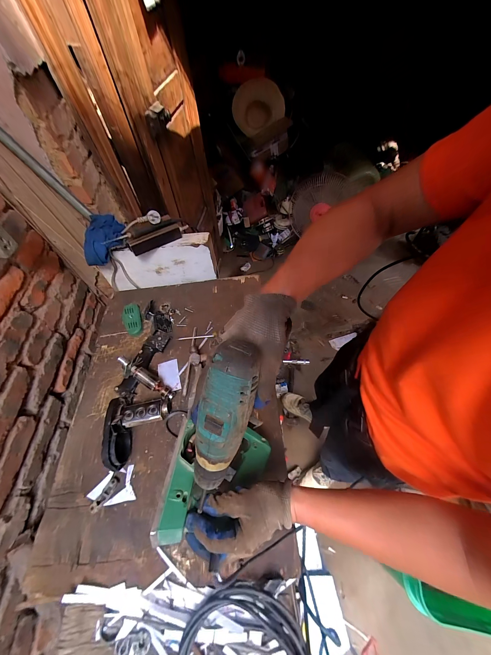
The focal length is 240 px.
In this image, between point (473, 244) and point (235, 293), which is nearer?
point (473, 244)

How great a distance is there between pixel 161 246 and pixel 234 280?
0.23 m

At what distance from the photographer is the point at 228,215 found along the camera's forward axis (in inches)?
79.05

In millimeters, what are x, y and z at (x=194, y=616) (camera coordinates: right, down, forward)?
(-80, 451, 369)

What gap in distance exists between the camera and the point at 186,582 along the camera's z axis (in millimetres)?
391

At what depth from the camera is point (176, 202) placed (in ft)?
3.48

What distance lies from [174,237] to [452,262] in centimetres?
64.4

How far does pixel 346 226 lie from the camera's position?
12.52 inches

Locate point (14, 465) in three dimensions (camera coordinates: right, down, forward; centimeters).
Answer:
(-55.6, 33.0, 56.7)

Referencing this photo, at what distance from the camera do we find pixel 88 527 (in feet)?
1.44

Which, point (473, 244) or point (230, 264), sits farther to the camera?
point (230, 264)

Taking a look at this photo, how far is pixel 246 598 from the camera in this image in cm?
37.9

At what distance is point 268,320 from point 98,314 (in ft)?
3.10

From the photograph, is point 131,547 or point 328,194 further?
point 328,194

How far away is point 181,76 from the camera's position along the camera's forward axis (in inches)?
44.42

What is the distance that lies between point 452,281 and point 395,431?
0.23 metres

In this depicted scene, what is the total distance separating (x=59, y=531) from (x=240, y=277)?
685 mm

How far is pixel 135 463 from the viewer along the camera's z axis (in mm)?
492

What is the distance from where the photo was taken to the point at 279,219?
1.86 meters

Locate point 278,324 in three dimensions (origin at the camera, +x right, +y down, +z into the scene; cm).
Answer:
(3.5, -0.3, 24.8)

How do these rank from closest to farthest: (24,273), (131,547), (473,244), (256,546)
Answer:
(473,244)
(256,546)
(131,547)
(24,273)

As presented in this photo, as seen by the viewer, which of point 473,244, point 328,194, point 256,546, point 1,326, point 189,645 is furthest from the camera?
point 328,194

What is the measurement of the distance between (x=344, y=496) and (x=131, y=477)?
40.3cm
